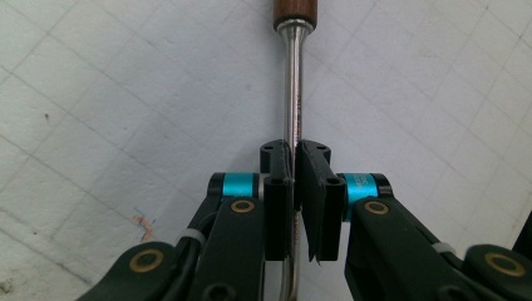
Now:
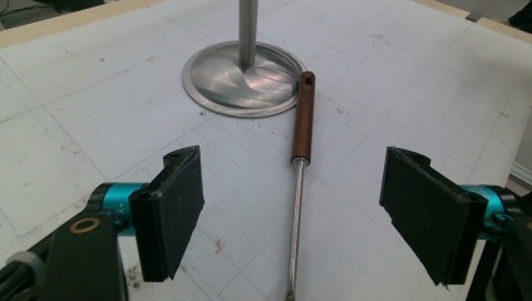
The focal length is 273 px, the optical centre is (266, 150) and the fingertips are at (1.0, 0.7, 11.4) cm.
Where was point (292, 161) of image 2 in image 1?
[278, 26]
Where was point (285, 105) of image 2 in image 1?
out of view
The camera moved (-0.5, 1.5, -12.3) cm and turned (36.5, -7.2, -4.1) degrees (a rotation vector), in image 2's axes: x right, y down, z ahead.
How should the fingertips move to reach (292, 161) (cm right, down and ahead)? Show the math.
Same point in image 1: (278, 26)
Lens distortion: small
Corrected for the turn = (278, 26) rotated by (-36.5, 7.2, 4.1) degrees = (314, 210)
Disparity in y = 210 − 161 = 49 px
Pixels from centre = 210 − 150 = 60 px
Depth = (focal length × move down − pixels from centre × move ahead) / disparity = (273 × 1.5 − 60 × (-12.3)) / 49 = (409.5 − (-738)) / 49 = 1147.5 / 49 = 23.4 cm
Right of the camera = (x − centre x) × depth / focal length = (292 − 266) × 23.4 / 273 = 2.2 cm
Down from the camera = (y − centre y) × depth / focal length = (161 − 150) × 23.4 / 273 = 0.9 cm
From the fingertips = (right, down, depth) − fingertips = (2.2, 0.9, 23.4) − (1.0, 0.7, 11.4) = (1.2, 0.2, 12.0) cm
Between the fingers? no
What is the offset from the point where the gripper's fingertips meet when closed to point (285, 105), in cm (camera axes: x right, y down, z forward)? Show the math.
Same point in image 1: out of view, so can't triangulate
Depth by eye ≈ 29.2 cm
Right of the camera = (x − centre x) × depth / focal length = (285 − 266) × 29.2 / 273 = 2.0 cm
Down from the camera = (y − centre y) × depth / focal length = (105 − 150) × 29.2 / 273 = -4.8 cm
From the fingertips = (right, down, depth) − fingertips = (2.0, -4.8, 29.2) − (1.0, 0.7, 11.4) = (1.0, -5.5, 17.8) cm
Between the fingers? no
